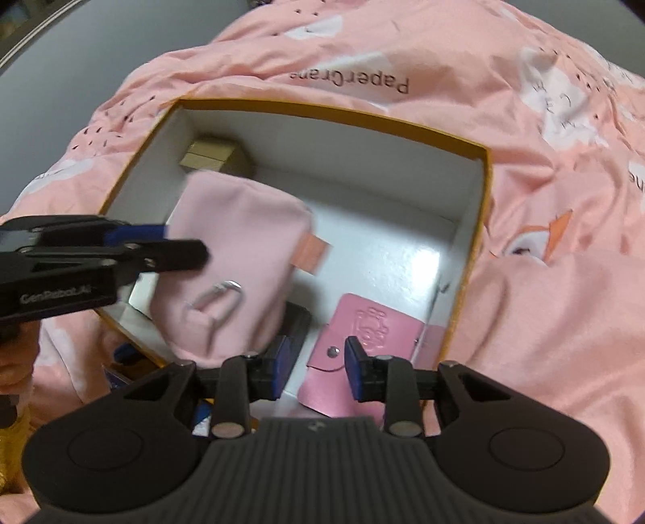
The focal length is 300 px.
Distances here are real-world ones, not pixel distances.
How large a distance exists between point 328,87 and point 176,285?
348 mm

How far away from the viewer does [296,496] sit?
38mm

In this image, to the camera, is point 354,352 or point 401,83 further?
point 401,83

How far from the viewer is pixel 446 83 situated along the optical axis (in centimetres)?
29.5

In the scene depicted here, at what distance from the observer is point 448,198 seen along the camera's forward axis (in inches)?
9.44

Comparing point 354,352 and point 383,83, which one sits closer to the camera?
point 354,352

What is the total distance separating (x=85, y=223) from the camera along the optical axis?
152 millimetres

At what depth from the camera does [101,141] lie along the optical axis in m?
0.403

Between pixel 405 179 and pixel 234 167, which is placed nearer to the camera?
pixel 405 179

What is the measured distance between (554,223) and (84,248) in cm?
35.2

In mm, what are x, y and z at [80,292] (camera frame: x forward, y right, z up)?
(96, -98, -8)

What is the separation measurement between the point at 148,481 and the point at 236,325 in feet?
0.443

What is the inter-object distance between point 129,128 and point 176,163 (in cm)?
20.8

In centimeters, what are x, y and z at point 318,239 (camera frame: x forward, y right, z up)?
(18.1, 0.0, 2.0)

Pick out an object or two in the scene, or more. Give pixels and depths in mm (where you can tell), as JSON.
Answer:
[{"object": "pink patterned bedspread", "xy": [543, 283], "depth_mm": 162}, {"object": "small gold box", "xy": [209, 157], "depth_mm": 285}, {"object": "pink snap wallet", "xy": [363, 342]}]

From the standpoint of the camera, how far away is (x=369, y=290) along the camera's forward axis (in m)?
0.268

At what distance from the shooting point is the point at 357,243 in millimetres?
284

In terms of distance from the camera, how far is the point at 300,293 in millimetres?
280
